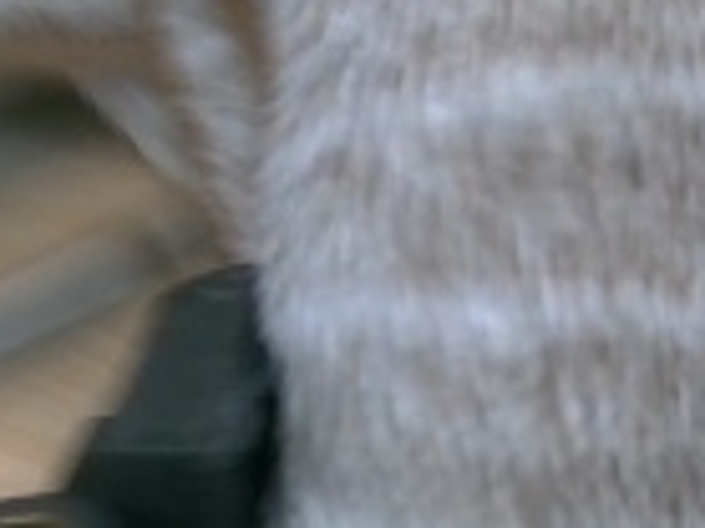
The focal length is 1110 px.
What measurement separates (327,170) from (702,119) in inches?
1.08

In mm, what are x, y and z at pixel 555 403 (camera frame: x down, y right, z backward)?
(9, 14, -74)

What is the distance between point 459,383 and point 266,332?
1.8cm

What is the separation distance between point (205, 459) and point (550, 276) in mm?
26

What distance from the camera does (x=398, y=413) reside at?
0.251 feet

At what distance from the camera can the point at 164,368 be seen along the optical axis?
0.276 ft

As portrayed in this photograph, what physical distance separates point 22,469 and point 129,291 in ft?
0.108

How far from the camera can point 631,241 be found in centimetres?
7.5

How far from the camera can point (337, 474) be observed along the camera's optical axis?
0.254 ft

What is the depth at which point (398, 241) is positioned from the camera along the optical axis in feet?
0.261

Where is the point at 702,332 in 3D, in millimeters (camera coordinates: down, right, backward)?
(5, 24, -74)

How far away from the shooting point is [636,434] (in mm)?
72

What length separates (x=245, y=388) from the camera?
81 millimetres

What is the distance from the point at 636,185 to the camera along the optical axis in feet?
0.249

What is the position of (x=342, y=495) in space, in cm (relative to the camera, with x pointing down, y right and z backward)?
(1.6, -0.1, -7.7)

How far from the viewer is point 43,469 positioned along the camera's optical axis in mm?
155
